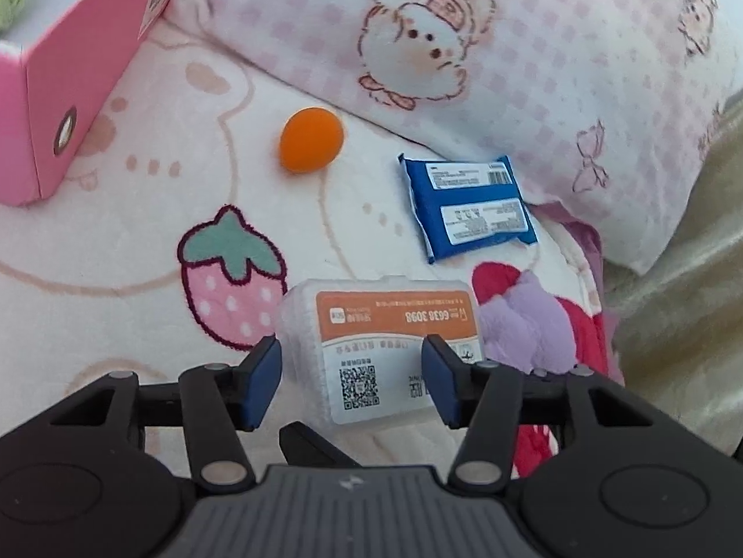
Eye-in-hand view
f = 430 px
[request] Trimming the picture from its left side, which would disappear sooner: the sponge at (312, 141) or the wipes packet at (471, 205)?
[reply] the sponge
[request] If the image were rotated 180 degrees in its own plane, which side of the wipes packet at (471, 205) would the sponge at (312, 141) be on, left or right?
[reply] right
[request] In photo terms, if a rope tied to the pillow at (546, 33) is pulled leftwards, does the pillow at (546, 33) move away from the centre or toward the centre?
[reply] toward the centre
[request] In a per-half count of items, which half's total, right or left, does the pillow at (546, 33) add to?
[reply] right
